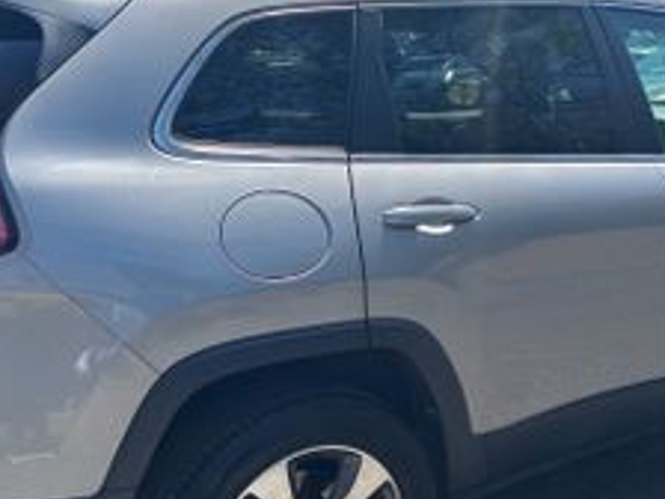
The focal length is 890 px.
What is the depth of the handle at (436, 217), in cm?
189.5
